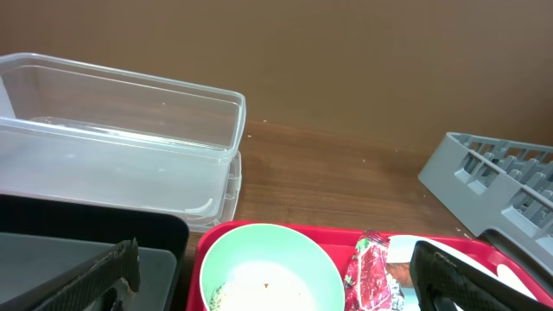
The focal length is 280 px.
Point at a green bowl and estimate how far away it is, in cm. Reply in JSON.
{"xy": [262, 251], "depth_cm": 28.3}
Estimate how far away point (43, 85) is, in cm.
40.0
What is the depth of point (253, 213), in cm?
35.9
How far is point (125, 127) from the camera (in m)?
0.44
